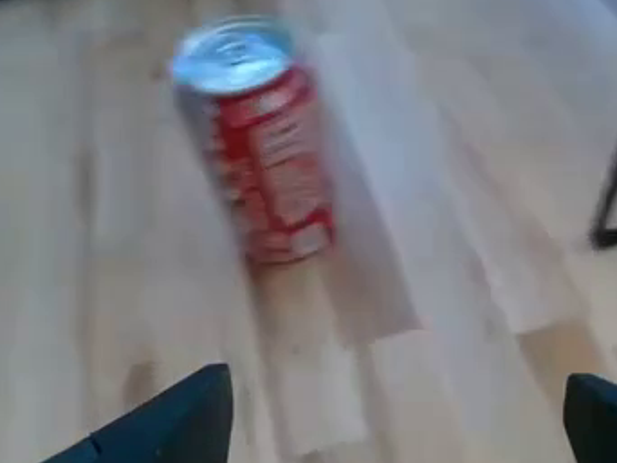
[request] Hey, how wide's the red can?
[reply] 2.3 in.
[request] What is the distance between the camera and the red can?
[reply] 10.3 in.
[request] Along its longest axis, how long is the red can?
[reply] 5.1 in.
